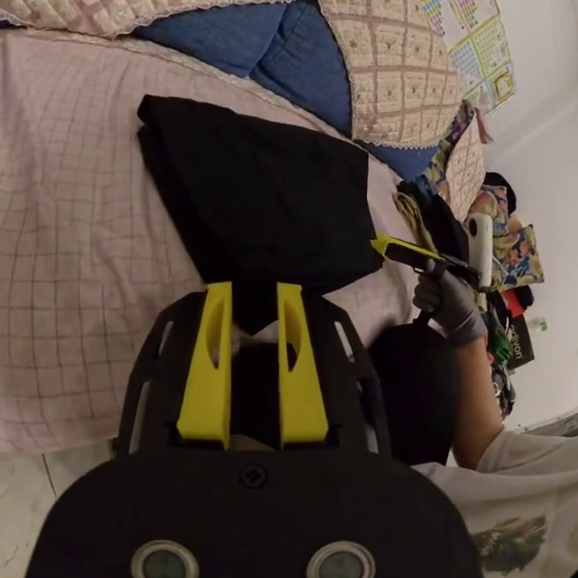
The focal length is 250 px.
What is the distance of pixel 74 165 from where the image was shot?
0.858ft

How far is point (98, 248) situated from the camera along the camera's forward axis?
26.3 centimetres

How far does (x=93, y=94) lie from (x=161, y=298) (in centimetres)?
49.3

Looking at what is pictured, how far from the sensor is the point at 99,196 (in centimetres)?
27.9

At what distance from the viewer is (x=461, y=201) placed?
2.490m

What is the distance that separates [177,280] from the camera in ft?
1.087

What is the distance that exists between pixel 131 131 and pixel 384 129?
4.748 feet

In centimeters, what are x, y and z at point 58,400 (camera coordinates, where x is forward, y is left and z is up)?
(17.8, 24.6, -12.5)

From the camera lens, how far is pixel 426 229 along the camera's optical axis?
1.389 metres

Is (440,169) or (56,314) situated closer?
(56,314)

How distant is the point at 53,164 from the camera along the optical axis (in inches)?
9.28

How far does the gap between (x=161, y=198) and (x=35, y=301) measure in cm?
24.5

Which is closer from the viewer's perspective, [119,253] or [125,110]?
[119,253]

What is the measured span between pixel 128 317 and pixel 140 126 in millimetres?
387

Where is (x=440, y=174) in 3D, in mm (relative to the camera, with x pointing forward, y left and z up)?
(1996, -1468, 1061)

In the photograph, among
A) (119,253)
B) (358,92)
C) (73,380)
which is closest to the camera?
(73,380)

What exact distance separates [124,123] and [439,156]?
2552 mm

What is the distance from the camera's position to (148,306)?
11.53 inches

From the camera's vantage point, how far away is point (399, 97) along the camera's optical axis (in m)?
1.153

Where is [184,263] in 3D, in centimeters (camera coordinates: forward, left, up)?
(34.7, 15.4, 3.8)

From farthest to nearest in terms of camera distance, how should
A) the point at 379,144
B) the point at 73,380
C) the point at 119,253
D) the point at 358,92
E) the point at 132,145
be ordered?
1. the point at 379,144
2. the point at 358,92
3. the point at 132,145
4. the point at 119,253
5. the point at 73,380

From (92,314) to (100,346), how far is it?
1.59 inches

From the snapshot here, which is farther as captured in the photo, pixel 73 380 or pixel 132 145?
pixel 132 145
